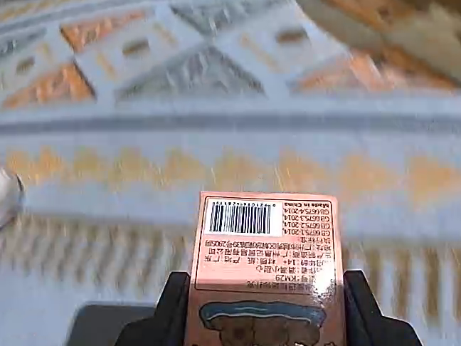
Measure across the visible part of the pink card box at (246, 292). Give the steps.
Real size ≈ 3.9 cm
Endpoints: (188, 291), (343, 294)
Size in pixels = √((343 − 188)² + (294 − 291)²) = 155 px
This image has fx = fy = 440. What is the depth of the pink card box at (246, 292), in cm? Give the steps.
Distance from the camera = focal length × real size / size in pixels = 440 × 3.9 / 155 = 11.1 cm
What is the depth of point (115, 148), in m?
0.209
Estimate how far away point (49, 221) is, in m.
0.189
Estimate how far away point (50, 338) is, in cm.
15.2
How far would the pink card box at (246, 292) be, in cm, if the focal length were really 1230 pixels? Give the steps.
Distance from the camera = focal length × real size / size in pixels = 1230 × 3.9 / 155 = 30.9 cm
